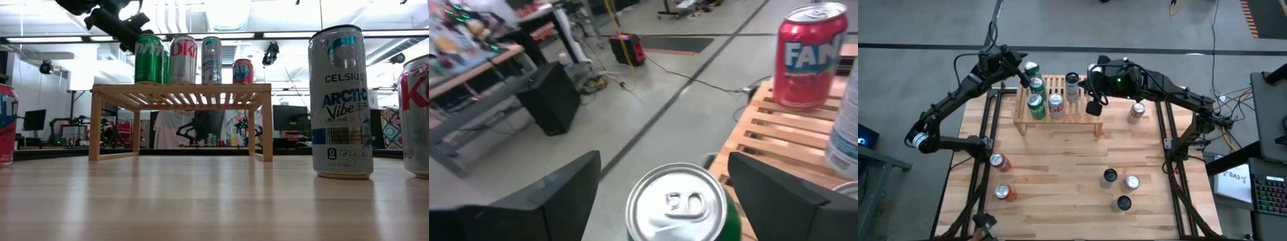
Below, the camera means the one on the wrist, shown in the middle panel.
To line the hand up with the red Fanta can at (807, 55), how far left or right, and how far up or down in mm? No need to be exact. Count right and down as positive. +171, -44
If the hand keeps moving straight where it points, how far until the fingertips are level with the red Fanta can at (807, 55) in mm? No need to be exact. 157
